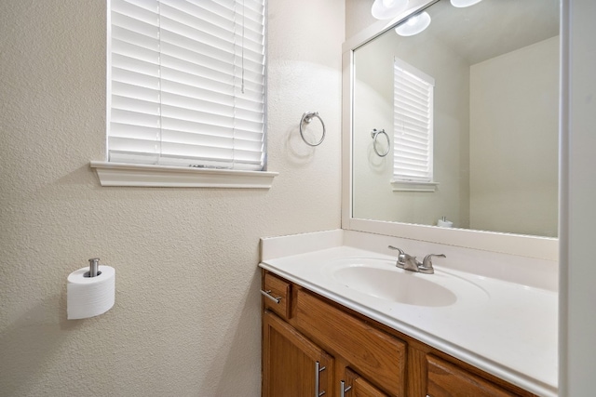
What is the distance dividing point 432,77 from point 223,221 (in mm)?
1180

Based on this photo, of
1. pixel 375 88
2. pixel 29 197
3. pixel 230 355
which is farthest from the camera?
pixel 375 88

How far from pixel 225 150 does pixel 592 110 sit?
104 cm

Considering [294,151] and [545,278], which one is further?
[294,151]

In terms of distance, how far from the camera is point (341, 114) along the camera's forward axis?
1.46 m

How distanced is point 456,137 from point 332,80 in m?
0.72

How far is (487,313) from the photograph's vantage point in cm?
66

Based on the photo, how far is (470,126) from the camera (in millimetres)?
1042

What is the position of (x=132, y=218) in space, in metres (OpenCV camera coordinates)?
(-0.58, 0.07, 0.87)

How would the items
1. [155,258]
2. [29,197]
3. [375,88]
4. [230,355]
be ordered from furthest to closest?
[375,88] → [230,355] → [155,258] → [29,197]

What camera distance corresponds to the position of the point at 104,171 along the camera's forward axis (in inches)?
32.0

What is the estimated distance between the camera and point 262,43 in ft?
3.86

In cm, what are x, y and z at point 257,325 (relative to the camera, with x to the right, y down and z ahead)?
(-19, 59, 116)

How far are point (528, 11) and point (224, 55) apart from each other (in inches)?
45.4

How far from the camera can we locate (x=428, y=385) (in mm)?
559

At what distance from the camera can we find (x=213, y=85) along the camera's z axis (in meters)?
1.05

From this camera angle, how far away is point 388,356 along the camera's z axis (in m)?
0.63

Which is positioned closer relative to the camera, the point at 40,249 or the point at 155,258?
the point at 40,249

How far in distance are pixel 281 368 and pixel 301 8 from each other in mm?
1696

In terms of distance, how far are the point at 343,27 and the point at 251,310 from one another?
5.34 ft

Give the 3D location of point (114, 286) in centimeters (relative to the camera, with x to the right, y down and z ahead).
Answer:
(-55, 26, 74)

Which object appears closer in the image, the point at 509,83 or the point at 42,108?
the point at 42,108

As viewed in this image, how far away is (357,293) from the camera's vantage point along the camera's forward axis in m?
0.77
